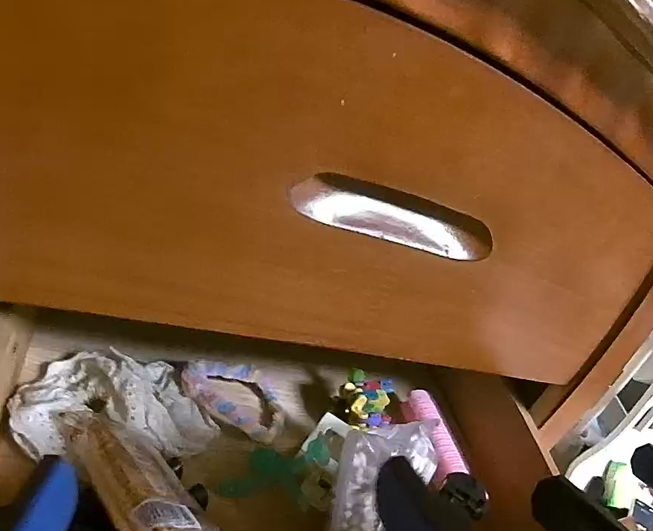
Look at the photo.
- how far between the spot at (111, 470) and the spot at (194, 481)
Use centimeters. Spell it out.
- eight centimetres
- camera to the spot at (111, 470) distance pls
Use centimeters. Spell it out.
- sixteen centimetres
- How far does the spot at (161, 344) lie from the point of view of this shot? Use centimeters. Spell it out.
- thirty centimetres
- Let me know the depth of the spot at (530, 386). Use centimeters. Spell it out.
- thirty-two centimetres
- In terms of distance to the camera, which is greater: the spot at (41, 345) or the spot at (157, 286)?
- the spot at (41, 345)
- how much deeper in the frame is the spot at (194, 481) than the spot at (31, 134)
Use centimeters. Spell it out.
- ten centimetres
